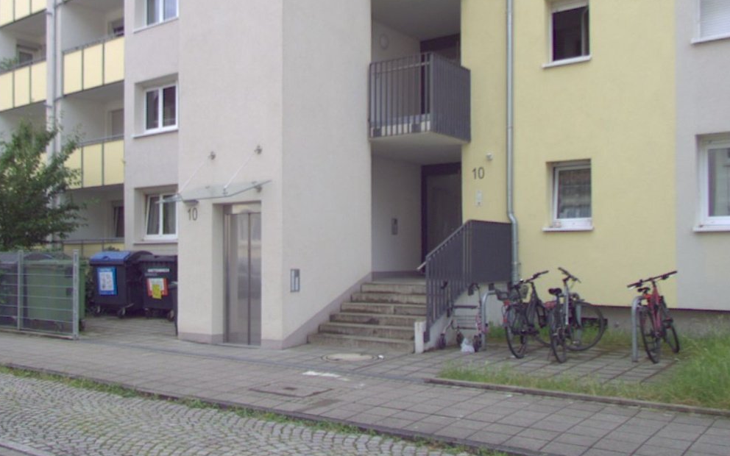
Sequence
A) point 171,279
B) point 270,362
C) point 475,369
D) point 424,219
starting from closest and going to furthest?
point 475,369, point 270,362, point 171,279, point 424,219

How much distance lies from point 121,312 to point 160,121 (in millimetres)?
5779

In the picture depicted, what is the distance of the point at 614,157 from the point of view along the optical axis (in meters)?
12.5

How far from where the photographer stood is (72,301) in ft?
41.7

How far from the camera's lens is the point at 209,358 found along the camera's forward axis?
10.3m

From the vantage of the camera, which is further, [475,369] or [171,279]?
[171,279]

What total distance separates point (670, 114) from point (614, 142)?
873mm

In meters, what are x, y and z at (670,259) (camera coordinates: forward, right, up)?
(12.02, 4.62, -0.47)

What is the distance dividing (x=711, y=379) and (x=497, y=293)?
12.7ft

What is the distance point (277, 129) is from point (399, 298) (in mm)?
3322

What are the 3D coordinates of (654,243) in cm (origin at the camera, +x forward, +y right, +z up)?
(1215, 442, -24)

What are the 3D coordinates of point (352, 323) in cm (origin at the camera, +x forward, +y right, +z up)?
(1173, -22, -149)

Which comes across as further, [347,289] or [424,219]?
[424,219]

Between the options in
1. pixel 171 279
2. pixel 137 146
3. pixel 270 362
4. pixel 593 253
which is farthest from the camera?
pixel 137 146

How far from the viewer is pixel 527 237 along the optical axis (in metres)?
13.2

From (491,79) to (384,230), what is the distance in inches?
150

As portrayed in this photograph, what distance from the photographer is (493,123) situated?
13605 mm

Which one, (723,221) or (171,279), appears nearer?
(723,221)

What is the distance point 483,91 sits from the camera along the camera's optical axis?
13729 mm

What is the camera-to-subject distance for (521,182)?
43.6 feet

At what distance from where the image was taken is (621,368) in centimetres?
933

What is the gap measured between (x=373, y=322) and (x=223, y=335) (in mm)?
2486

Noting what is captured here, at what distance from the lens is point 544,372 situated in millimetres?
8926
